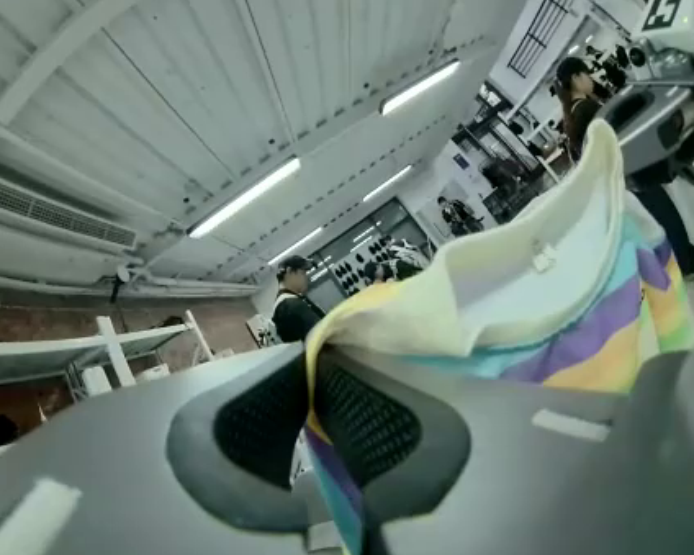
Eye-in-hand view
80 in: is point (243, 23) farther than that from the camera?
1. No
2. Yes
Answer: 1
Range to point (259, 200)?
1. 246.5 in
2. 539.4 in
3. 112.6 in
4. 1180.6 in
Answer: 3
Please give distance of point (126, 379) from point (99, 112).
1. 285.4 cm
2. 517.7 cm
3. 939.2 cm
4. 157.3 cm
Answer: 4
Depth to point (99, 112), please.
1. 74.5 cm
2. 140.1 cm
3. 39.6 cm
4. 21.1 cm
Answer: 1
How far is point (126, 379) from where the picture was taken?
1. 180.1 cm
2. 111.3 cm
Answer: 2
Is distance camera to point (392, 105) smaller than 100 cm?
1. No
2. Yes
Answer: 1
